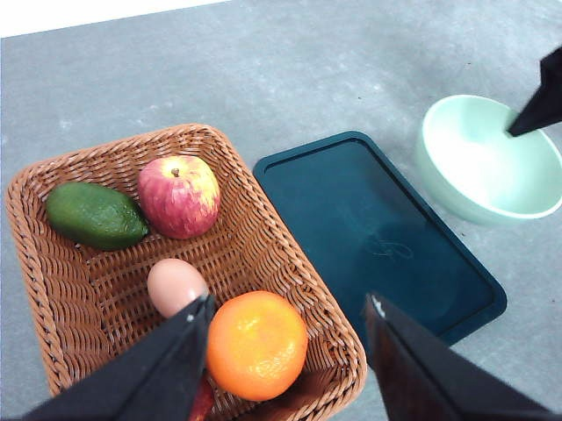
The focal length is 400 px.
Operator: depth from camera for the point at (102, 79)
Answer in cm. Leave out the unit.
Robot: 52.7
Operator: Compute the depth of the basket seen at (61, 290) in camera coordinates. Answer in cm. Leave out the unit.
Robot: 31.1
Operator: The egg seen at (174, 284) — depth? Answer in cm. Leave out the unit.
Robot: 31.8
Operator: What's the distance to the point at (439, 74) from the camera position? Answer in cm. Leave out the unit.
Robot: 63.4
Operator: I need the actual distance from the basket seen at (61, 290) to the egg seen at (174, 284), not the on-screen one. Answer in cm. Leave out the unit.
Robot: 8.5
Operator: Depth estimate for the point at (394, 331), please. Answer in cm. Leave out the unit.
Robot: 10.0
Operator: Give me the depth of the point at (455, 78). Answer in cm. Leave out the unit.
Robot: 63.1
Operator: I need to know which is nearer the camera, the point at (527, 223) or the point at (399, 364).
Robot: point at (399, 364)
